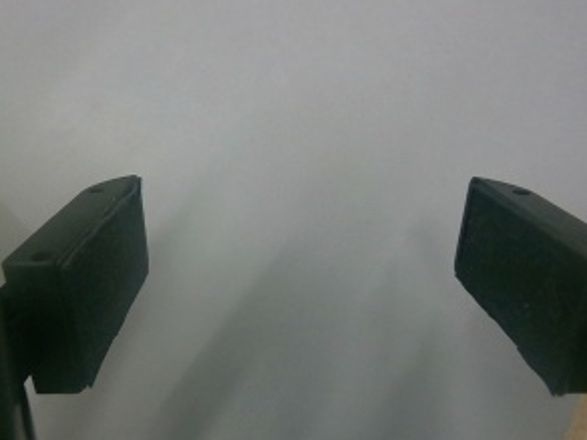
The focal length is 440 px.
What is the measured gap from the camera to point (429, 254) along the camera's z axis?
0.13 metres

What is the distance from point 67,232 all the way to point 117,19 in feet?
0.53

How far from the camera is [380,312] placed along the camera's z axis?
4.65 inches

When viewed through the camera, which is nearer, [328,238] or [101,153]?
[328,238]

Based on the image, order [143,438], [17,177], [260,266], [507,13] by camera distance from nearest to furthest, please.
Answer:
[143,438], [260,266], [17,177], [507,13]

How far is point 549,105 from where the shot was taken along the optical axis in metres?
0.15

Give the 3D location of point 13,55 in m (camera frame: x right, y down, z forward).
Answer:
(-0.129, -0.076, 0.192)

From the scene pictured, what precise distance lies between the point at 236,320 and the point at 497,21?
0.508ft

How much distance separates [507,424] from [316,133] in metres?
0.10

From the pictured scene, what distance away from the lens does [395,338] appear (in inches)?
4.51

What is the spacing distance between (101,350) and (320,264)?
6.5 centimetres

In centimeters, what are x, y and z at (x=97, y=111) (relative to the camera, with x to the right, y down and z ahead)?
(-7.8, -4.3, 16.8)

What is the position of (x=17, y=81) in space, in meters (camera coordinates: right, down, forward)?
(-0.121, -0.061, 0.182)

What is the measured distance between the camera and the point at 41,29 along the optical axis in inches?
7.90

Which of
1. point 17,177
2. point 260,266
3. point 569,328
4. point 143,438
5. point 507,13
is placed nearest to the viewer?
point 569,328

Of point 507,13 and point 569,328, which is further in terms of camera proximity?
point 507,13

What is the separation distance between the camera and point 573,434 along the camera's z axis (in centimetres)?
9.9

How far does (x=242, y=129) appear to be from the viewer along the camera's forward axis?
0.513 ft

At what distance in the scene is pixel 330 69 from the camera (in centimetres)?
16.9

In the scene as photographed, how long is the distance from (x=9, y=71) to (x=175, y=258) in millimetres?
132

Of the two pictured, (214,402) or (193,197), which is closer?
(214,402)

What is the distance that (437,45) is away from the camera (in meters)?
0.17
